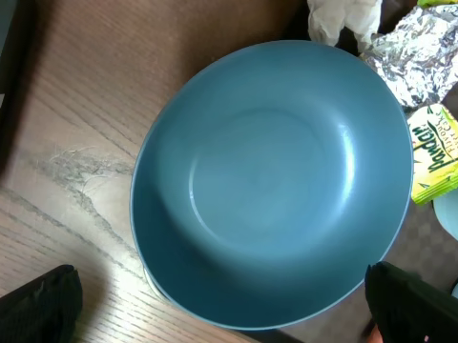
After a quarter turn to the right, which edge would the yellow-green snack packet @ [450, 162] be closer to, the top or bottom?
bottom
Looking through the wrist camera, on which side of the gripper would you find the yellow-green snack packet @ [450, 162]: left or right?
right
